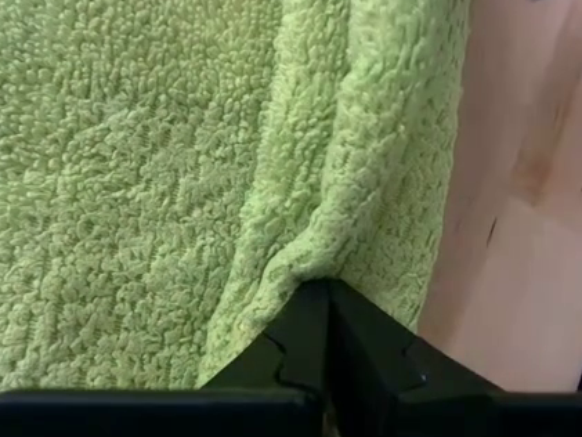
Depth to the spot at (x=161, y=71), please. 5.3 in.
Checking: how far is the spot at (x=144, y=203) from my camera right now? 5.3 in.
Say the depth of the spot at (x=198, y=31). 5.4 in.
What distance is the spot at (x=76, y=190) from the camera at? 5.2 in.
How far away does the spot at (x=213, y=277) sit from the point where this was shot? 5.2 in.
i need the depth for the spot at (x=98, y=378) 5.1 in.
How far into the scene is the spot at (x=224, y=71), counting from the camera? 5.4 in.
